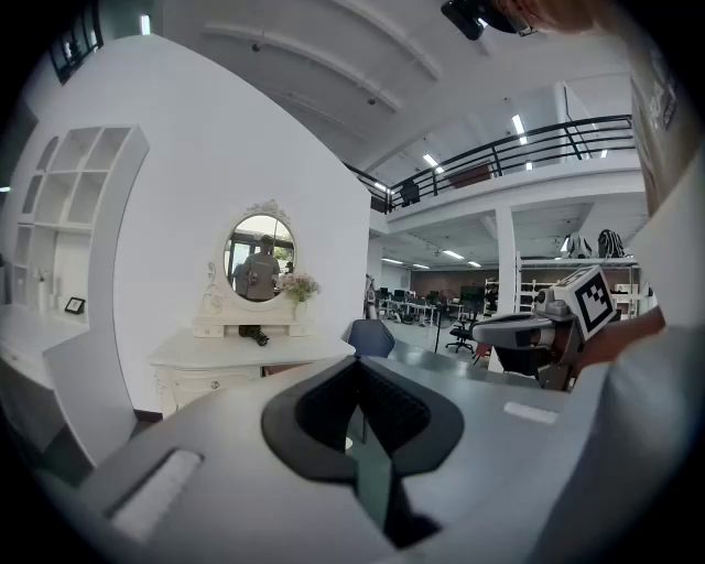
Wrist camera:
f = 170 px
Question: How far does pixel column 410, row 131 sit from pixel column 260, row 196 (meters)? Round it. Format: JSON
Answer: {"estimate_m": 4.34}

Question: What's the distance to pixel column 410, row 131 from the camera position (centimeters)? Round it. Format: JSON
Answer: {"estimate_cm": 319}

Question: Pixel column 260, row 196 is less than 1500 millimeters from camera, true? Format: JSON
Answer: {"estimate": true}

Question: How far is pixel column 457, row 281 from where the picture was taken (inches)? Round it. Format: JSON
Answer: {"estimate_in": 230}

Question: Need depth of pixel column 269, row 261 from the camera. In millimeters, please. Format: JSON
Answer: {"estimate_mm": 1010}

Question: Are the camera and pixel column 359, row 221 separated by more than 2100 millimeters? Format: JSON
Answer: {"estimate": false}

